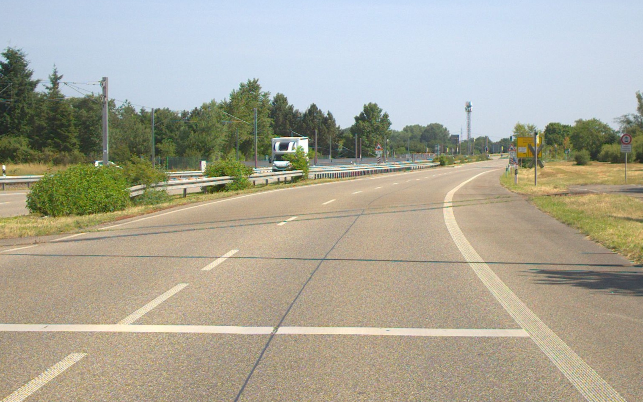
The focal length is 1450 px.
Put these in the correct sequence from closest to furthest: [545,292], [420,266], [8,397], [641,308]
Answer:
[8,397], [641,308], [545,292], [420,266]

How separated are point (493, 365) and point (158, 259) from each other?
35.6 feet

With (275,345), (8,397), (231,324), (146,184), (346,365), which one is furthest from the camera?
(146,184)

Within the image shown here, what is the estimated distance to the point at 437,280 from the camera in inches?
699

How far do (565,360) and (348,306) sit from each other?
3.97 metres

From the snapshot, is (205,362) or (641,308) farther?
(641,308)

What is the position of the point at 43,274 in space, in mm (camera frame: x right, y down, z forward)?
(-3466, 909, 18163)

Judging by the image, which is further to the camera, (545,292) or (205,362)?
(545,292)

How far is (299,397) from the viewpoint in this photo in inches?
360

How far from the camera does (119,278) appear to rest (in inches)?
699

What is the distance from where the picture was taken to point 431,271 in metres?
18.9

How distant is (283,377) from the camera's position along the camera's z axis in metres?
10.0

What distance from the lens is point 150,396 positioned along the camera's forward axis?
30.5 ft

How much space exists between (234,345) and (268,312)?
7.41 feet

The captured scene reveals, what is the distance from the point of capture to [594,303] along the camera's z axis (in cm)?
1512

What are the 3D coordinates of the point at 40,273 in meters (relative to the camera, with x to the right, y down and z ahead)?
(-3.56, 0.91, 18.49)

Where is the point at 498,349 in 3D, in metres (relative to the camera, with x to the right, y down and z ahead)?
(1.42, 1.18, 11.63)

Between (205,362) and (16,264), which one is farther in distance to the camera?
(16,264)

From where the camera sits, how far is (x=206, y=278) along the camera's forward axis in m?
17.8

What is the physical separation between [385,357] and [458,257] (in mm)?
10460

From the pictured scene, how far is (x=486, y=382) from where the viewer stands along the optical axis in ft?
32.4

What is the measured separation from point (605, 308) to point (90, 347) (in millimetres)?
5559

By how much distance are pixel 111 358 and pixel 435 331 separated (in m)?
3.12
